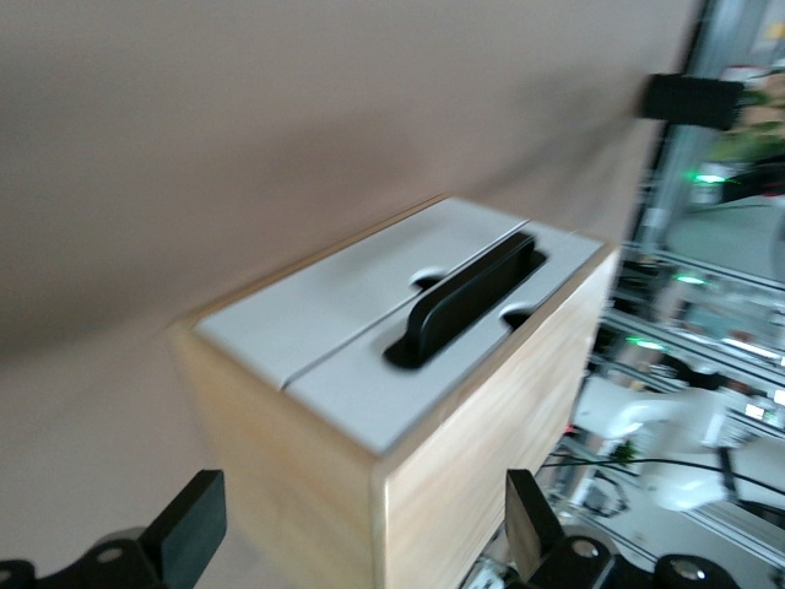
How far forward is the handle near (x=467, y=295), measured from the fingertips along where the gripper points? 17.5 cm
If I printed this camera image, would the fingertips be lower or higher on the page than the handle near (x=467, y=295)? lower
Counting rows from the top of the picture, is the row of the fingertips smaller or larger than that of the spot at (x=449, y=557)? smaller
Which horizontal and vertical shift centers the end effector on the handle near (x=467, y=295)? right by 6.0 cm / up by 5.0 cm
